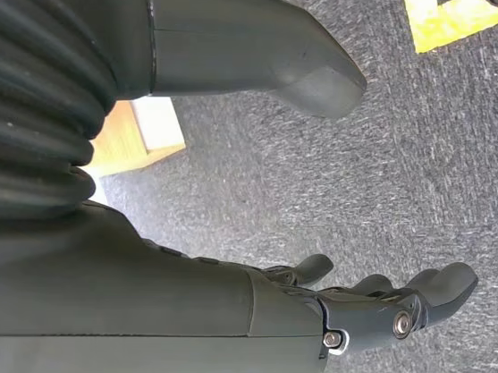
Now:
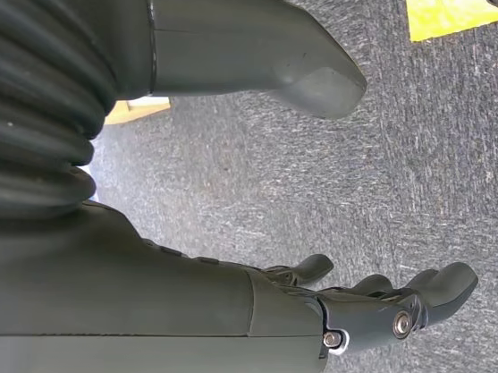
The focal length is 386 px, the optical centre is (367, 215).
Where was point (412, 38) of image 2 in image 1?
[418, 50]
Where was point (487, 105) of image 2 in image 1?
out of view
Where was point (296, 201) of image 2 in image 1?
[316, 226]
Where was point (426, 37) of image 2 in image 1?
[431, 47]
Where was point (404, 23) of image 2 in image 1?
[408, 36]
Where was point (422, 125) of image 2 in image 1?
[436, 135]
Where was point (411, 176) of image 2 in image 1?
[431, 188]
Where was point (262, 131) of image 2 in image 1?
[276, 160]
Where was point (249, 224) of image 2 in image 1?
[271, 254]
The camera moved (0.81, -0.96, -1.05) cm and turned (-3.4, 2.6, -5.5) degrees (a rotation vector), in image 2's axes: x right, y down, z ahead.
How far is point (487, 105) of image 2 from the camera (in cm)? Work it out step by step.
In image 1: out of view, so can't triangulate
Depth by eye ≈ 54.9 cm
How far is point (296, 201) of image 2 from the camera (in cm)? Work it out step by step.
In image 1: (316, 226)
Lens distortion: small
Without the rotation = (316, 226) rotated by (3.4, -2.6, 5.5) degrees = (298, 197)
Parallax in y = 197 - 201 = -4 px, too small to triangulate
Depth by eye ≈ 92.7 cm
